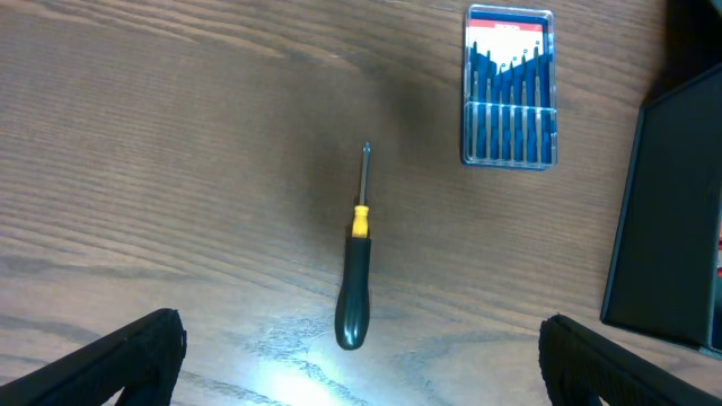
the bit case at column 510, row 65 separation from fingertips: 10.8 in
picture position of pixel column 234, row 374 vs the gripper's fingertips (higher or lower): lower
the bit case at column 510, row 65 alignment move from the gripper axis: right by 4.7 in, up by 1.7 in
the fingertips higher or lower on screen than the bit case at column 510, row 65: lower
